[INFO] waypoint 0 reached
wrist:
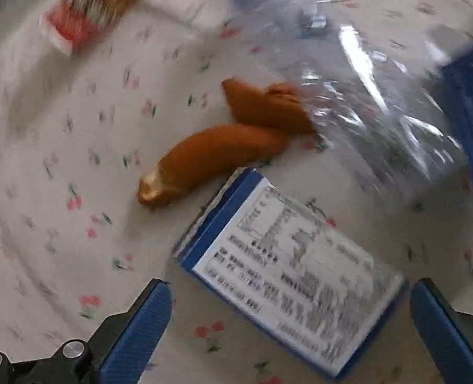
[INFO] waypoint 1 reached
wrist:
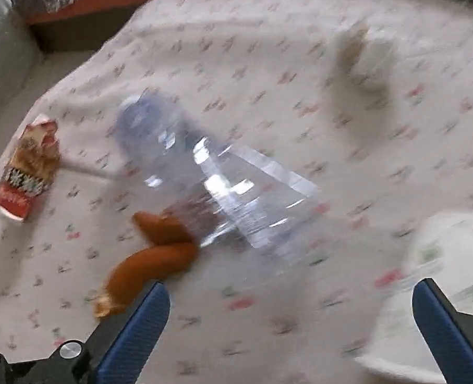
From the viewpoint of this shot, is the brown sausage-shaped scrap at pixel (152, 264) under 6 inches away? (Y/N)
N
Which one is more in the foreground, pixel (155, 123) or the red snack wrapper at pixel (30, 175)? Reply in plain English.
Pixel (155, 123) is nearer the lens.
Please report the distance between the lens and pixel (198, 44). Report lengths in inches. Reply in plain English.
It's about 12.4 inches away.
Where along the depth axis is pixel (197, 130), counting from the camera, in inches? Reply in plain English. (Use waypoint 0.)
It's about 7.2 inches away.
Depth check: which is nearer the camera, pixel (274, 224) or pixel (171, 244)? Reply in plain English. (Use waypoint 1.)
Pretty sure it's pixel (274, 224).
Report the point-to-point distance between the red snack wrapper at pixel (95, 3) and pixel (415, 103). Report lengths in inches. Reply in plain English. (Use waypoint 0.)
My estimate is 8.6 inches.
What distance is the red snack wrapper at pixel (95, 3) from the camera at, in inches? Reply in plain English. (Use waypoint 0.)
Roughly 7.5 inches from the viewpoint.
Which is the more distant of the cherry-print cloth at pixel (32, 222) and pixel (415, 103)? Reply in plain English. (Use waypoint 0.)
I think the cherry-print cloth at pixel (32, 222).
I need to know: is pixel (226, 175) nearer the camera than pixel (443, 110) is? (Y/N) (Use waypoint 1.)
Y
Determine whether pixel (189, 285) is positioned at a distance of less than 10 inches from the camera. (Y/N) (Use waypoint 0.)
Y
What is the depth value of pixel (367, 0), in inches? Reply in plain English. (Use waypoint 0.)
Maybe 7.5 inches.
